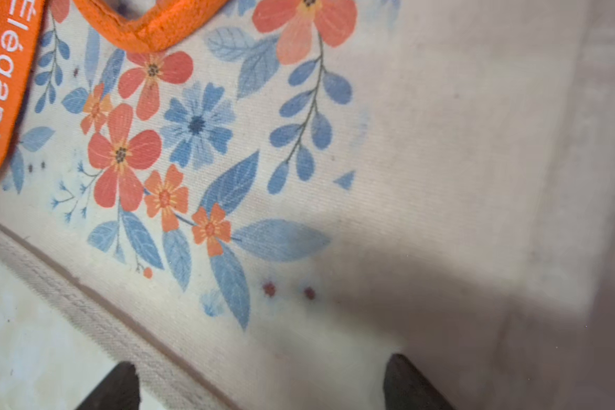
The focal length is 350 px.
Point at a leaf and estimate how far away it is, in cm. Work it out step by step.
Location: (276, 240)
Opposite edges: (278, 261), (283, 220)
Size in pixels = √((283 - 278)² + (261 - 220)²) = 41 px
Physical size ≈ 1.3 cm
Distance from the camera = focal length · physical size / size in pixels = 350 · 1.3 / 41 = 11.1 cm
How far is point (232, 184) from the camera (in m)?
0.132
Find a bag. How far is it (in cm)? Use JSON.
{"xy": [307, 172], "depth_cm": 11.7}
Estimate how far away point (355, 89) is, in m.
0.112
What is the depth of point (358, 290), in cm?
10.8
